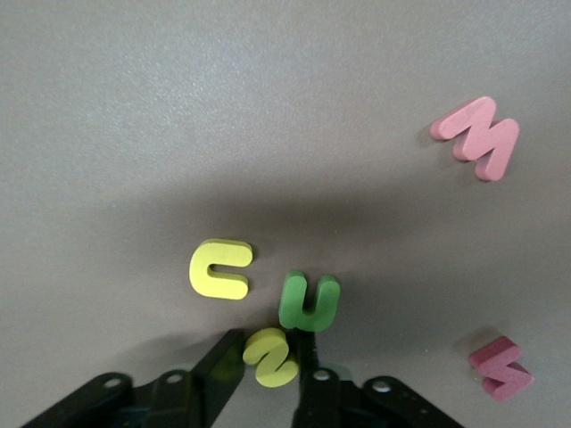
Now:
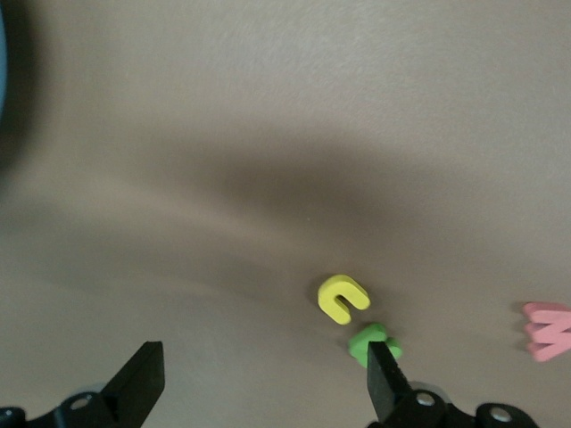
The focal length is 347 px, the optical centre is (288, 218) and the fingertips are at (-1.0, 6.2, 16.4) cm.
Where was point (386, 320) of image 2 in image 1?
[297, 263]
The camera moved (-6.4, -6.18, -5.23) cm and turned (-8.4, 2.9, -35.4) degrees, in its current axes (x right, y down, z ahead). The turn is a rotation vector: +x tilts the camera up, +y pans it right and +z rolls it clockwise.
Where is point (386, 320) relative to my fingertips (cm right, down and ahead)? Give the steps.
Same point in image 1: (297, 263)
Lens distortion: small
Corrected for the turn = (297, 263) rotated by (8.4, -2.9, 35.4) degrees = (268, 207)
Shift in x = 268 - 386 = -118 px
Pixels from centre = 268 - 288 = -20 px
Depth = (focal length × move right - pixels from centre × move ahead) / shift = (347 × (-6.4) - (-20) × (-5.23)) / (-118) = (-2220.8 - 104.6) / (-118) = -2325.4 / (-118) = 19.7 cm
Right of the camera = (x - centre x) × depth / focal length = (386 - 288) × 19.7 / 347 = 5.6 cm
Down from the camera = (y - centre y) × depth / focal length = (320 - 218) × 19.7 / 347 = 5.8 cm
Offset = (right, down, depth) - fingertips = (5.6, 5.8, 19.7) - (-1.0, 6.2, 16.4) = (6.6, -0.4, 3.3) cm
Between the fingers? no
